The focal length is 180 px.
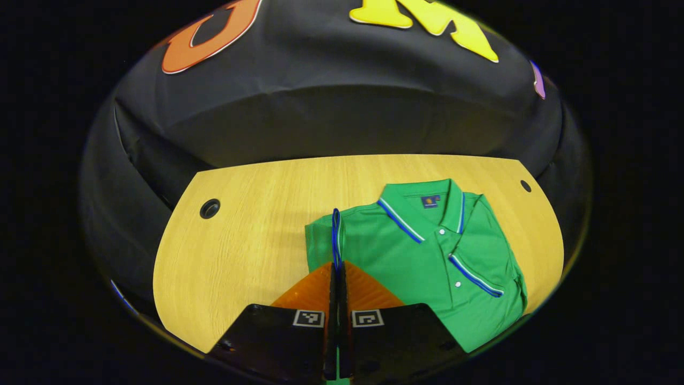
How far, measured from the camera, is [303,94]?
0.24m

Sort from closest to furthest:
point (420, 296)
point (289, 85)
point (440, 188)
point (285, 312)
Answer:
point (285, 312) < point (420, 296) < point (289, 85) < point (440, 188)

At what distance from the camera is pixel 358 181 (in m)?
0.32

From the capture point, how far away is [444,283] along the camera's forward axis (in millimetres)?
172

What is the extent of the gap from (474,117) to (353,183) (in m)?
0.34

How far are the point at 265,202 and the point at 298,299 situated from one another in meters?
0.24

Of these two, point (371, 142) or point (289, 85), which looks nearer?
point (289, 85)

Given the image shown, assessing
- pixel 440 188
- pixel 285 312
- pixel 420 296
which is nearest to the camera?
pixel 285 312

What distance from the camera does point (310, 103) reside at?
0.26m

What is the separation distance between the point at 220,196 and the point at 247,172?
0.09 m

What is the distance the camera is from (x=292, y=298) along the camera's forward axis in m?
0.08

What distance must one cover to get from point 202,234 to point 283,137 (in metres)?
0.27

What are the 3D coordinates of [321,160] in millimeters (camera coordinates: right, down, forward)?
(-44, -81, 370)

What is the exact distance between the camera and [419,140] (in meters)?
0.34

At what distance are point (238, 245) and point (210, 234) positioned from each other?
2.89 inches

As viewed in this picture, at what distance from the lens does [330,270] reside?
0.413 ft

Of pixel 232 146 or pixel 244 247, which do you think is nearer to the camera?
pixel 244 247

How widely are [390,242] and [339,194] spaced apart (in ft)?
0.43

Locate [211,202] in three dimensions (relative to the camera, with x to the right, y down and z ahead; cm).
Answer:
(-27.6, 2.3, 28.6)

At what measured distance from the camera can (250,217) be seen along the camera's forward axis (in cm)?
26.7

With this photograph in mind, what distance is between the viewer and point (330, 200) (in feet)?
0.96

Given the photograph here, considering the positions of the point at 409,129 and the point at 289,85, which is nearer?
the point at 289,85

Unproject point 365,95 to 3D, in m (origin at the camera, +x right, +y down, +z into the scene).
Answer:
(0.041, -0.191, 0.251)
